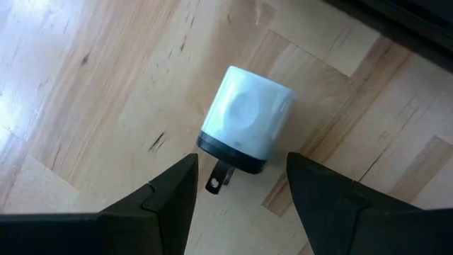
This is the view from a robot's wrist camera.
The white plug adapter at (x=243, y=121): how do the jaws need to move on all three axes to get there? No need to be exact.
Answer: left by 0 centimetres / up by 3 centimetres / back by 2 centimetres
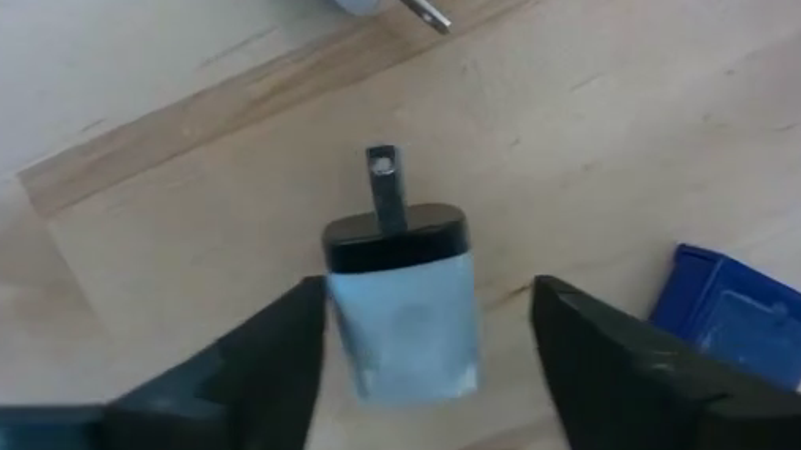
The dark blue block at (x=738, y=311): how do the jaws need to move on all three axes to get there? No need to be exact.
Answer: right by 7 centimetres / down by 1 centimetre / forward by 0 centimetres
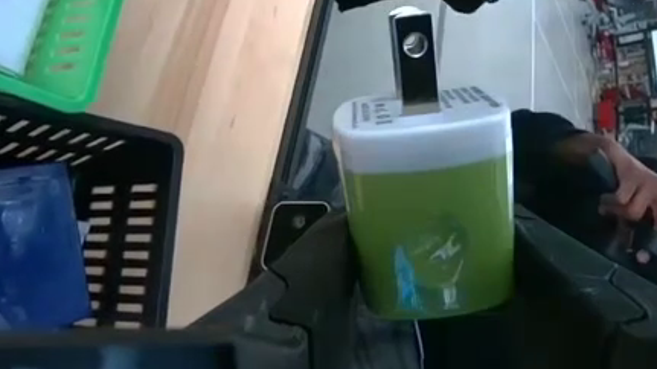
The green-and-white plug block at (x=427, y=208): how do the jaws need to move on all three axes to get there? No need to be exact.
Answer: left by 0 centimetres / up by 2 centimetres / back by 3 centimetres
